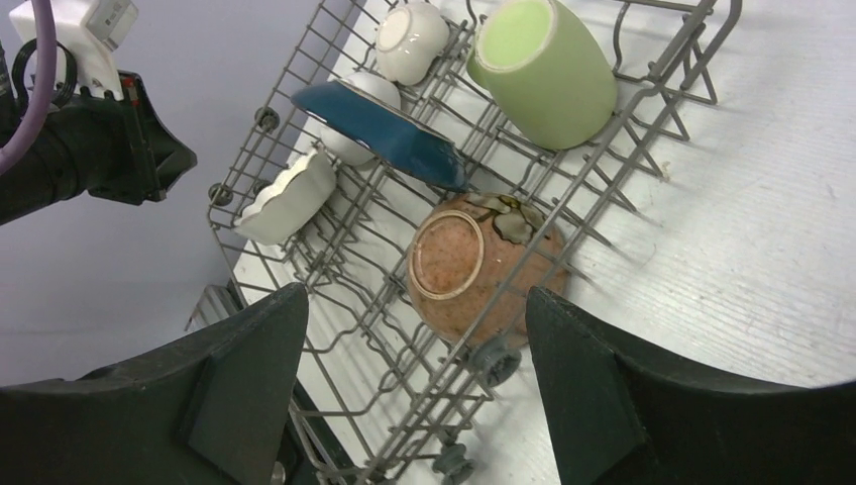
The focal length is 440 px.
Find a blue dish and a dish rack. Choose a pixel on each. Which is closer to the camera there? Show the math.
Blue dish: pixel (414, 149), depth: about 30.5 cm
Dish rack: pixel (402, 384), depth: about 39.7 cm
Compare the depths: 30.5 < 39.7
Closer: blue dish
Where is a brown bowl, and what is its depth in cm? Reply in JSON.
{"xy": [479, 227], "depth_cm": 30.0}
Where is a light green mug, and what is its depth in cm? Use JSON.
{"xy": [536, 63], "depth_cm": 27.2}
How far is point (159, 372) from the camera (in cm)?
7.3
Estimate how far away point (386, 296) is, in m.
0.443
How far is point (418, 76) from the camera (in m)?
0.494
